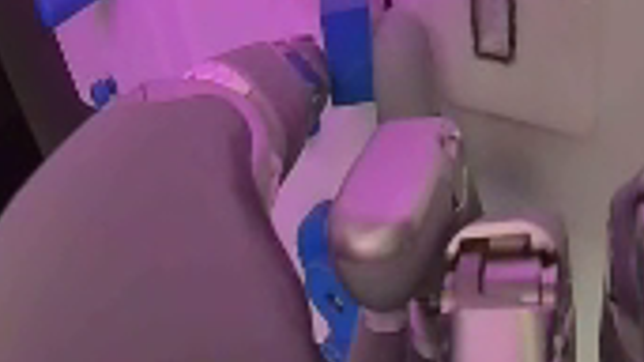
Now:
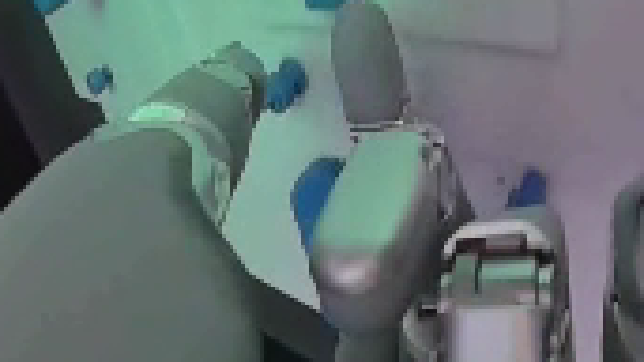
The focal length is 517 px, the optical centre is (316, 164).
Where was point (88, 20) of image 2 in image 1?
[96, 33]
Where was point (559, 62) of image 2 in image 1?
[589, 143]
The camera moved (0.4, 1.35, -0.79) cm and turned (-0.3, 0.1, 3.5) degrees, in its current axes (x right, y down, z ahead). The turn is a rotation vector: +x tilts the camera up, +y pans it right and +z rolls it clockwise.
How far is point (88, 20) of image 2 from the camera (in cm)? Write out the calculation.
Same point in image 1: (96, 33)
Lens distortion: too large to triangulate
Depth: about 28.3 cm
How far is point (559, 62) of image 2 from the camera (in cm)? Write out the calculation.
Same point in image 1: (589, 143)
Lens distortion: too large to triangulate
Depth: about 13.6 cm
